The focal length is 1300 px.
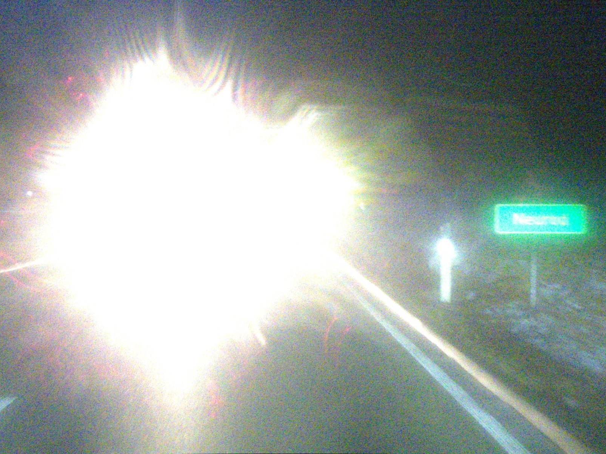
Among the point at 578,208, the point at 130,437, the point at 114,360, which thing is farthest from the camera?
the point at 578,208

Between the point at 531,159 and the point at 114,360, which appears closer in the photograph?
the point at 114,360

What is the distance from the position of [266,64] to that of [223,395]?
56562mm

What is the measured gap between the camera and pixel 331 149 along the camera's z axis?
218 feet

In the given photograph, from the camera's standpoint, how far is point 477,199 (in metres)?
15.6

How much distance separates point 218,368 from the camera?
11.7m

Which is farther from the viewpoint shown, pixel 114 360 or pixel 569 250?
pixel 569 250

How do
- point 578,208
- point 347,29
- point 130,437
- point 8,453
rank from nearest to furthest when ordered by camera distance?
point 8,453, point 130,437, point 578,208, point 347,29

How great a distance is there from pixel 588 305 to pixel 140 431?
8.24m

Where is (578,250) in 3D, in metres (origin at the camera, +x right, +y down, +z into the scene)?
(3.28, 0.28, 15.51)

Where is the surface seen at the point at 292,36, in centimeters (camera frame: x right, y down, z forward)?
(-54, -960, 6585)

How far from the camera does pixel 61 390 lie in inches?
407

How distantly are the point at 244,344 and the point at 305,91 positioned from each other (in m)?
53.2

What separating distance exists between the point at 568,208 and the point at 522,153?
85 cm

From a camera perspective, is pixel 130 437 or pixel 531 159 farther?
pixel 531 159

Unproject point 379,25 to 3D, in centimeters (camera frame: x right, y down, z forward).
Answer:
(385, -1010, 6532)

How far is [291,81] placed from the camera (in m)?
66.1

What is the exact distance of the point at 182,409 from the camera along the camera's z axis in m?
9.36

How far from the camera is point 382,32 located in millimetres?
65671

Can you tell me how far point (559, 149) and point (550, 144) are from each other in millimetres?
115

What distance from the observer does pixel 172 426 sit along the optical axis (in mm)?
8691

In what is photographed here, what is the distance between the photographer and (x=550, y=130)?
611 inches

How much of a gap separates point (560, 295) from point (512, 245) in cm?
82
